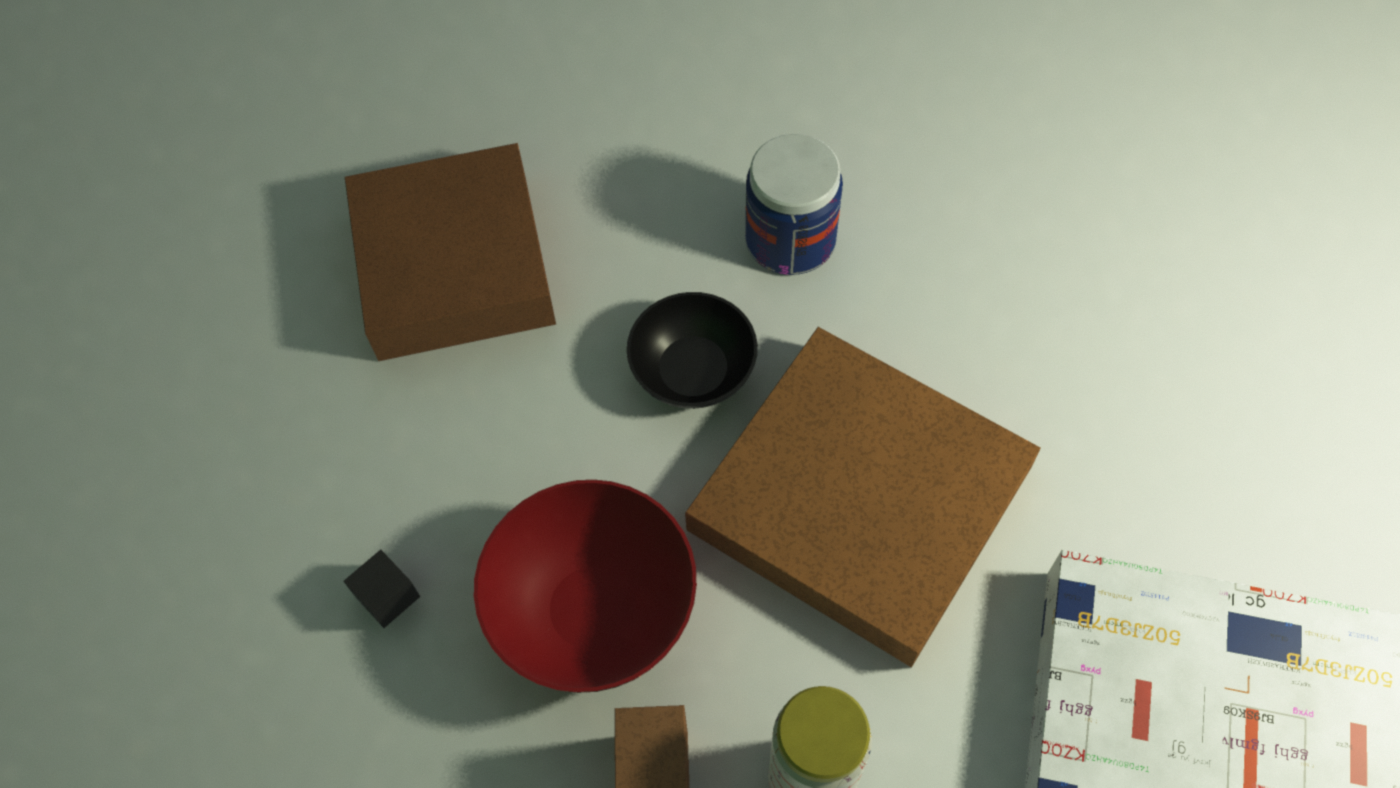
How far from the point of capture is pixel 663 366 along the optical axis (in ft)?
3.870

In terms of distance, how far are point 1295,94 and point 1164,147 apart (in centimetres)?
14.9

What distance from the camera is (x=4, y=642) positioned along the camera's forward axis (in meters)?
1.081

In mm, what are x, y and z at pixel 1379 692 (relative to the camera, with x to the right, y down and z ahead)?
(496, 218, 984)

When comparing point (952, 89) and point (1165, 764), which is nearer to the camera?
point (1165, 764)

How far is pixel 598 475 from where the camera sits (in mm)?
1137

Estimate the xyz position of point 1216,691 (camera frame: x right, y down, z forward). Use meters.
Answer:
(0.378, 0.218, 0.987)

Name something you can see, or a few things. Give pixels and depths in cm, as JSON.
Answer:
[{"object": "box", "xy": [862, 493], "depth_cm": 108.2}, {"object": "jar", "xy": [793, 204], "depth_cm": 113.1}]

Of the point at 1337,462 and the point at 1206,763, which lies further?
the point at 1337,462

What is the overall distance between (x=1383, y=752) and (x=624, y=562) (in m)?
0.577

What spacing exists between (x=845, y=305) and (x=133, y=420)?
63.2 centimetres

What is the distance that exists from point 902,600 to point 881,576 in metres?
0.025

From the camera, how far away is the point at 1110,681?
3.255ft

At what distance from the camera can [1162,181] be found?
1.264 m

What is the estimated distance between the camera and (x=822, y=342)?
1.147 m

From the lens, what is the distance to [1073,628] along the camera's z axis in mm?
1011

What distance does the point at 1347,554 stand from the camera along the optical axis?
1.090 meters

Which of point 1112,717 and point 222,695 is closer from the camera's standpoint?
point 1112,717
